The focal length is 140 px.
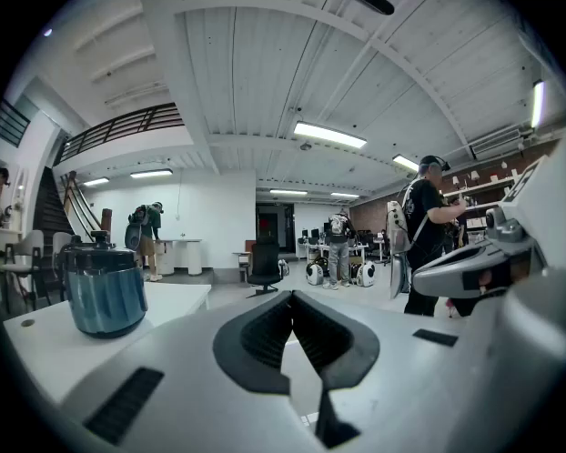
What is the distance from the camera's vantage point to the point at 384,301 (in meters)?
1.64

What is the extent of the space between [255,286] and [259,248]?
93.7 centimetres

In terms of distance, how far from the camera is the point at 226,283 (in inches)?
114.33

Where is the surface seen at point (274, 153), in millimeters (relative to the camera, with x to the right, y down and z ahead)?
(-196, -1589, 2772)

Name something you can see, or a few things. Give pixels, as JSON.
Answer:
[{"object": "blue pot", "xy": [104, 287]}]

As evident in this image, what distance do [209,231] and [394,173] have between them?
5201mm

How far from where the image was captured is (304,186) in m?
4.38

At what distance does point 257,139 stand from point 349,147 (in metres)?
1.92

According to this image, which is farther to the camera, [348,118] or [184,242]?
[184,242]

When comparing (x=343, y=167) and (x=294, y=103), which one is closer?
(x=294, y=103)

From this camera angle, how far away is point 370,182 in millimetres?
4170

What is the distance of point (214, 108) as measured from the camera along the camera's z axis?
4.954 ft

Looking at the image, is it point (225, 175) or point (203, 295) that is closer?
point (203, 295)

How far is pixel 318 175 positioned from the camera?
150.85 inches

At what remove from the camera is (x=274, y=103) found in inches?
60.34

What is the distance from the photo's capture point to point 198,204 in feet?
9.90

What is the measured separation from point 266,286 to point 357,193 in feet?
14.90

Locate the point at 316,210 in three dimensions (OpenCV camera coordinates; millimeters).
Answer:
(1196, -577, 4844)
